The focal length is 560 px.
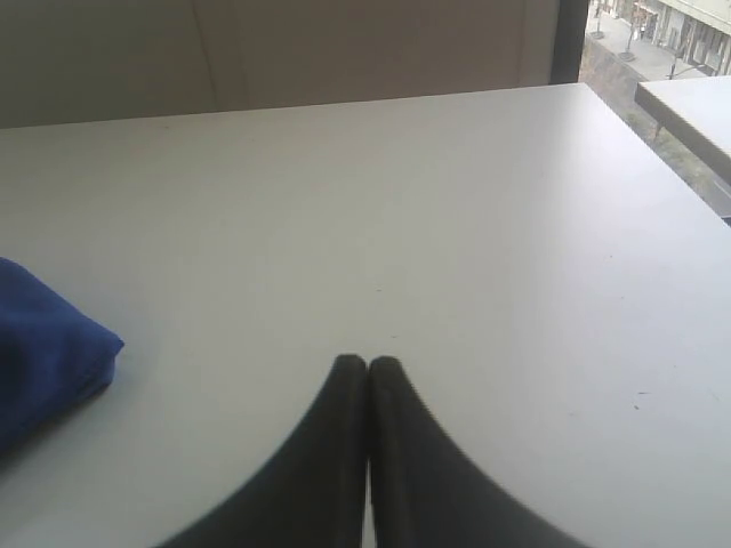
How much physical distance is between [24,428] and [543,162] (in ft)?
1.519

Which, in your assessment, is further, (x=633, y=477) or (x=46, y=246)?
(x=46, y=246)

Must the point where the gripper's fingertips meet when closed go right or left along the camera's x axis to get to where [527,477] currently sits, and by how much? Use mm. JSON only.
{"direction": "right", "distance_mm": 78}

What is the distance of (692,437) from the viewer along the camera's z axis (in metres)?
0.287

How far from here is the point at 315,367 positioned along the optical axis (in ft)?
1.134

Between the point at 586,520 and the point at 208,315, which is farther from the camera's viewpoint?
the point at 208,315

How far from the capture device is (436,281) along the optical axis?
406mm

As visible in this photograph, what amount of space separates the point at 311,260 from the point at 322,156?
0.186 m

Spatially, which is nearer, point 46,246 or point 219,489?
point 219,489

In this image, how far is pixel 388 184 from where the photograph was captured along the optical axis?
532mm

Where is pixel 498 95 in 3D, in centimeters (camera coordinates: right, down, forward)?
(16.6, -19.1, 69.6)

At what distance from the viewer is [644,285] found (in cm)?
38.6

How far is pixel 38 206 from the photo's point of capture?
54.5cm

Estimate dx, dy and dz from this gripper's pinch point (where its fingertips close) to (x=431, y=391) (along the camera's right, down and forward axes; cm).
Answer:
(3.7, 4.7, 20.4)

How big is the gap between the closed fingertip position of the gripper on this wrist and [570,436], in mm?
212

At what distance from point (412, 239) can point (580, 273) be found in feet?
0.420

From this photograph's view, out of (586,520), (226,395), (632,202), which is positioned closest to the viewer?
(586,520)

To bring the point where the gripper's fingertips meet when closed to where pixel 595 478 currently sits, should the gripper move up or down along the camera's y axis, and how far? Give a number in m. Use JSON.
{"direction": "down", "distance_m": 0.076}

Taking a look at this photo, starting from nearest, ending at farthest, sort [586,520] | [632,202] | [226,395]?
1. [586,520]
2. [226,395]
3. [632,202]

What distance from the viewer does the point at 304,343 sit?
1.195 ft

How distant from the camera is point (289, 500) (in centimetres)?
6.7

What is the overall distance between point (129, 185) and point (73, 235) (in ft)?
0.295

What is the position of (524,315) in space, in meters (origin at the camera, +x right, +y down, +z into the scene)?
(0.105, 0.043, 0.370)

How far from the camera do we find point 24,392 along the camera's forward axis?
11.54 inches

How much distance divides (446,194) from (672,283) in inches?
7.73

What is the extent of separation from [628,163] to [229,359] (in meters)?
0.402

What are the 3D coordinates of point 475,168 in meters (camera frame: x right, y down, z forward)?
(0.108, -0.079, 0.545)
